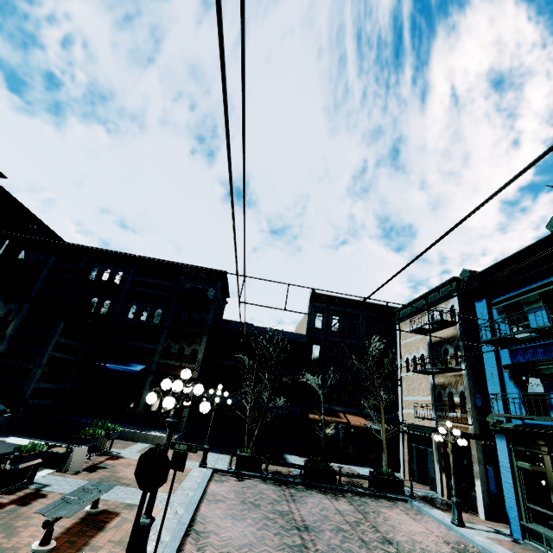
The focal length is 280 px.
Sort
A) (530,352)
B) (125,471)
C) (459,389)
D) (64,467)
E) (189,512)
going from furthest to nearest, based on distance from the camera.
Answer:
(459,389), (530,352), (125,471), (64,467), (189,512)

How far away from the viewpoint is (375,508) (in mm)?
11828

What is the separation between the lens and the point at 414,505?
42.7ft

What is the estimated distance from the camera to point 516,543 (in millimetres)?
10125

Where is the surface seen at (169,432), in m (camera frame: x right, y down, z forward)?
(-2.33, 3.40, 6.04)

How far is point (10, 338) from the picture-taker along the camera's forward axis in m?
13.7

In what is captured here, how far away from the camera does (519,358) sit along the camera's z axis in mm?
12094

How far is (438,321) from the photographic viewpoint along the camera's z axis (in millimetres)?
16422

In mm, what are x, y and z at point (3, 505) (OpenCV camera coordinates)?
(-6808, 5711, 6883)

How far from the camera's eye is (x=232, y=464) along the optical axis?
14695 millimetres

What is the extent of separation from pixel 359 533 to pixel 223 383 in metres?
14.9

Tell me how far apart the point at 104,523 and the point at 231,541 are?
127 inches

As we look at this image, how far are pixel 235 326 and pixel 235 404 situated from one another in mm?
6162

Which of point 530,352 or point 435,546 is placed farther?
point 530,352

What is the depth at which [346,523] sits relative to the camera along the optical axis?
31.9ft

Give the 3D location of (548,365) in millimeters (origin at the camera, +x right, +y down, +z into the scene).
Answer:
(10542, 3436, 10727)

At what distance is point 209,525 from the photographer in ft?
25.8

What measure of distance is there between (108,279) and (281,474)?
17478 millimetres

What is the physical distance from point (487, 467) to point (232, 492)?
12.4 metres

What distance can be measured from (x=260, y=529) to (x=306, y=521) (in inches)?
78.2

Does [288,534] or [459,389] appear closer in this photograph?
[288,534]

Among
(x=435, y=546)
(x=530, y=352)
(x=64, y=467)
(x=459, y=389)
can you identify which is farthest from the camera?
(x=459, y=389)

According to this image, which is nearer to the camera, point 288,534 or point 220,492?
point 288,534
